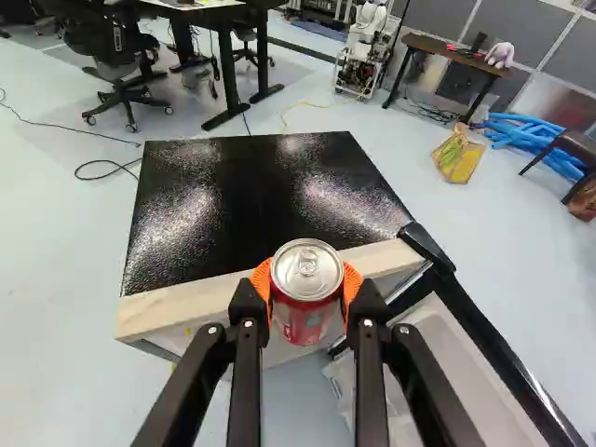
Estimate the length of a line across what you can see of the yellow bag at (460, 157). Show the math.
Real span ~ 40.1 cm
Opposite edges: (442, 142), (475, 170)
Apparent span = sqrt((475 - 442)**2 + (170 - 142)**2) = 43 px
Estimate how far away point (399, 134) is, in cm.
233.1
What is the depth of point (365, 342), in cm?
11.6
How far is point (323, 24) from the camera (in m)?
4.160
